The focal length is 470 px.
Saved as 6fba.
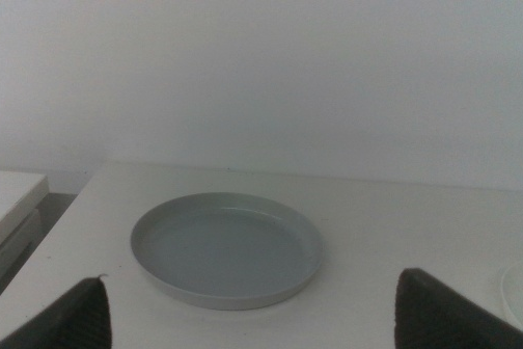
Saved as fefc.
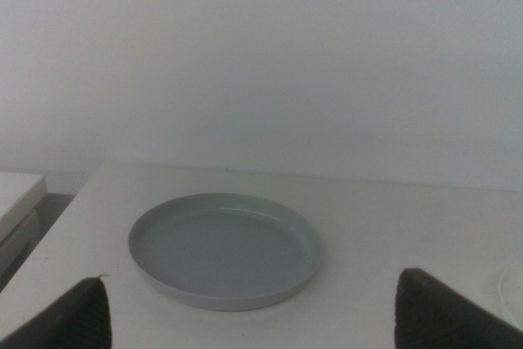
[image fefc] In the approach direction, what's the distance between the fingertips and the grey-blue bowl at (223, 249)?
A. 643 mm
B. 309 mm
B
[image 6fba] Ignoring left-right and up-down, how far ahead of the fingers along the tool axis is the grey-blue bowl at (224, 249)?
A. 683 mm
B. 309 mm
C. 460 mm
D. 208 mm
B
